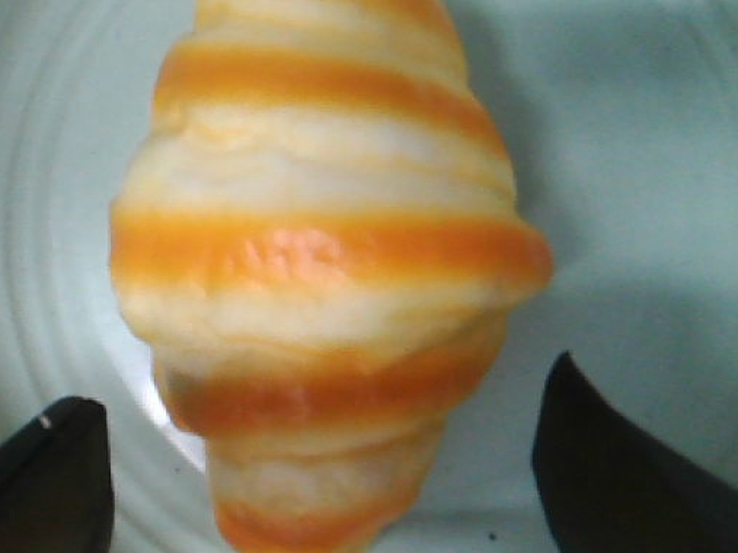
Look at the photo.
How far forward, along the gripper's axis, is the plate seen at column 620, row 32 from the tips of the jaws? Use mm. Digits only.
64
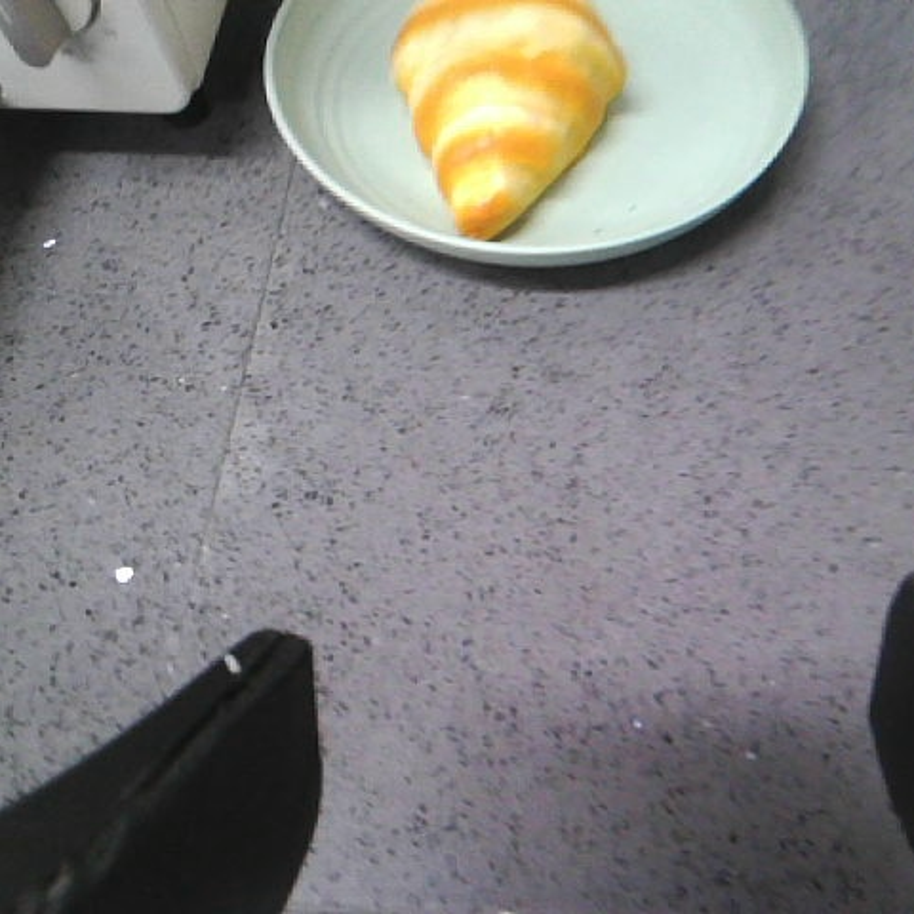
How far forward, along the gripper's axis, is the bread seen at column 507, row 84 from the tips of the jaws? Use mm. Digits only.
238
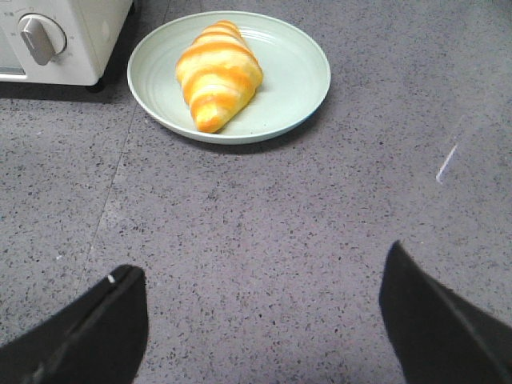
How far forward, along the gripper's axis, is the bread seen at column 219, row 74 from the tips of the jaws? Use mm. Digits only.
270
